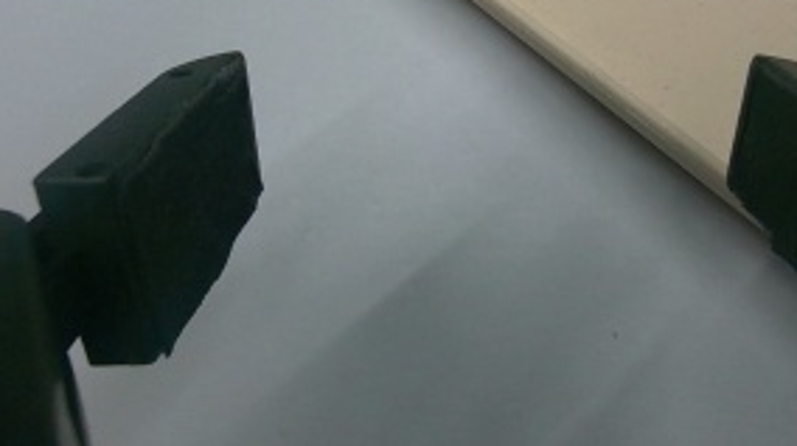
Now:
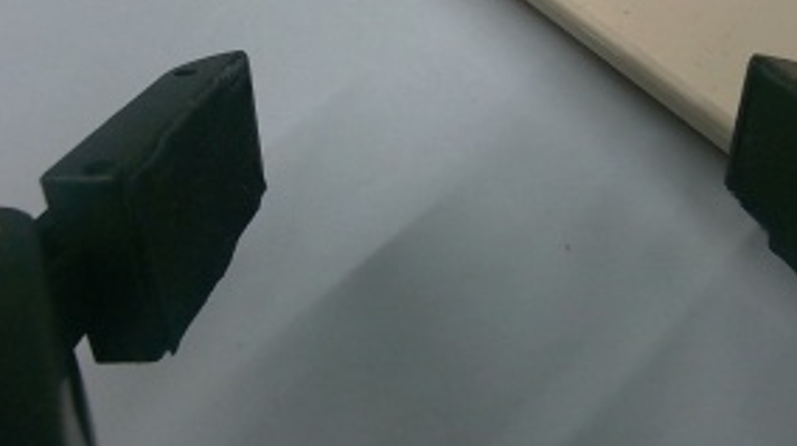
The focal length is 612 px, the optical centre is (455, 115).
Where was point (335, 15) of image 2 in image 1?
[370, 82]
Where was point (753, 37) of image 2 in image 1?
hidden
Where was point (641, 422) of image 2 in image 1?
out of view
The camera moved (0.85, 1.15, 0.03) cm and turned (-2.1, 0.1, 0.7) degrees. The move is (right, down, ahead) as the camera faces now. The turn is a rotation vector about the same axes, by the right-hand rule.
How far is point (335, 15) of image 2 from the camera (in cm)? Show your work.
Match in image 1: (370, 82)
Lens distortion: small
With the camera's turn undone = (370, 82) rotated by (2.1, -0.1, -0.7) degrees = (368, 60)
Parallax in y = 60 - 15 = 45 px
Pixels from centre = 60 - 115 = -55 px
Depth = (focal length * move down - pixels from centre * move ahead) / parallax = (612 * 1.15 - (-55) * 0.03) / 45 = (703.8 - (-1.65)) / 45 = 705.45 / 45 = 15.7 cm
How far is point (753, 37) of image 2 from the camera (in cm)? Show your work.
Match in image 1: hidden, so can't triangulate
Depth ≈ 13.1 cm
